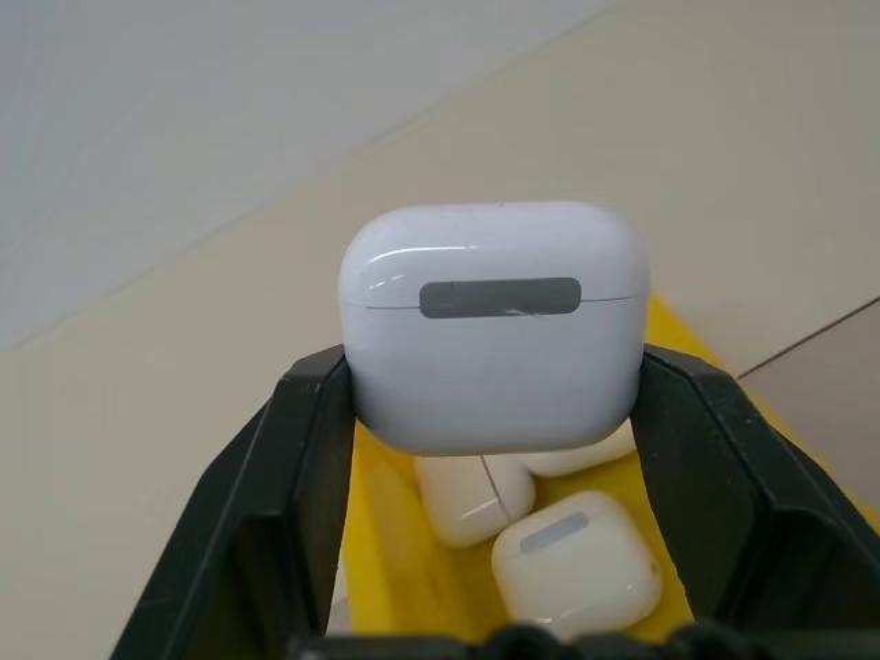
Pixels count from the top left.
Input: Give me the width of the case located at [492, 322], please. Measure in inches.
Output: 1.9 inches
